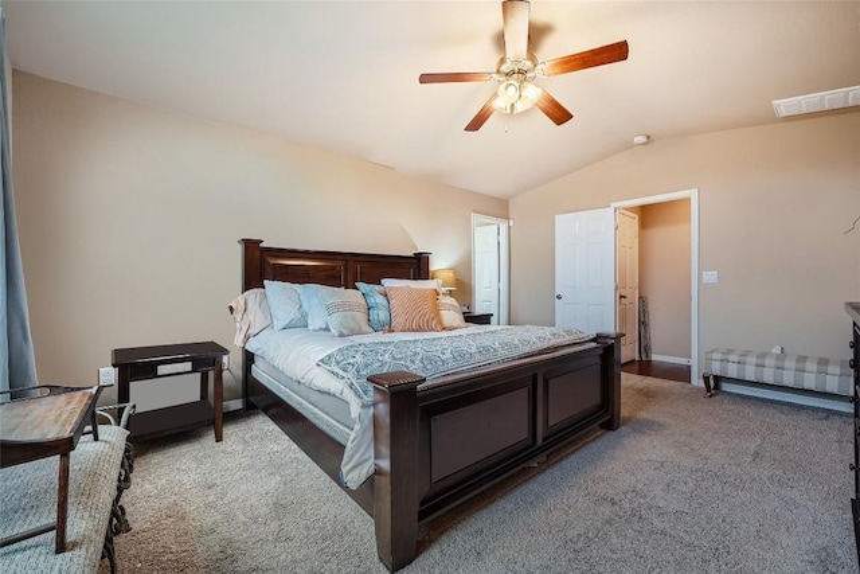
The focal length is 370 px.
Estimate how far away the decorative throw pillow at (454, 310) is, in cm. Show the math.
Endpoints: (443, 295), (456, 329)
Physical size ~ 31.9 cm
Size in the image = sqrt((456 - 443)**2 + (329 - 295)**2) = 36 px
Distance from the camera = focal length * physical size / size in the image = 370 * 31.9 / 36 = 327.9 cm
